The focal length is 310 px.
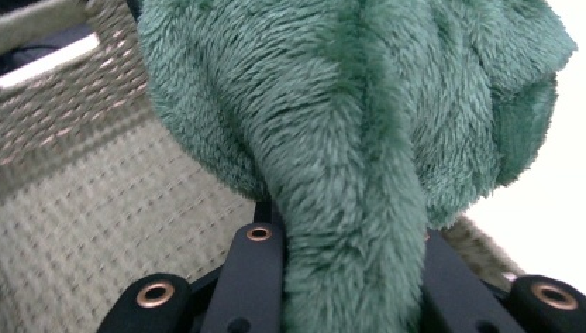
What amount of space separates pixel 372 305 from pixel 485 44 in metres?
0.07

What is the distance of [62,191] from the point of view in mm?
275

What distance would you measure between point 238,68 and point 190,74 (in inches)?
0.68

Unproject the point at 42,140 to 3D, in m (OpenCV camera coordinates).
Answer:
(-0.239, -0.025, 0.288)

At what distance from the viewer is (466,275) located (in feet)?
0.21

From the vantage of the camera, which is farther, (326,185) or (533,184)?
(533,184)

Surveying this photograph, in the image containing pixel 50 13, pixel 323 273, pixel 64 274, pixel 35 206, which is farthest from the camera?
pixel 35 206

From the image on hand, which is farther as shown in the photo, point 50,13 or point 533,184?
point 533,184

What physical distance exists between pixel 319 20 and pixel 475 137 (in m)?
0.06

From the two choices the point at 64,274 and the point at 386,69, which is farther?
the point at 64,274

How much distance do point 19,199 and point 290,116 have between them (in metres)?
0.32

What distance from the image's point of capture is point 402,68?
0.07 m

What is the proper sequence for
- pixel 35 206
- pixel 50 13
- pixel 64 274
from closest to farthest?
pixel 50 13
pixel 64 274
pixel 35 206

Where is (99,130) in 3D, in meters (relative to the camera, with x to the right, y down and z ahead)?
(-0.194, -0.036, 0.303)

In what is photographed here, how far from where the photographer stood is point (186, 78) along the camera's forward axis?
8.7 centimetres

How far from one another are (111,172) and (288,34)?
0.27m

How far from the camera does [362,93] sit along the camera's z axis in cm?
7.1

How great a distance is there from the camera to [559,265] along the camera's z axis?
0.838 feet

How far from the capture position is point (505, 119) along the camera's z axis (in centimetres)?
8.8

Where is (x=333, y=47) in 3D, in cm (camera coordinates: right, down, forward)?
(1.0, -2.8, 7.3)

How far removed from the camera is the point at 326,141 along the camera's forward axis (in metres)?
0.07

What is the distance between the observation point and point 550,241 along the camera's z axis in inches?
10.41

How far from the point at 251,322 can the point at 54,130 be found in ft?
1.07
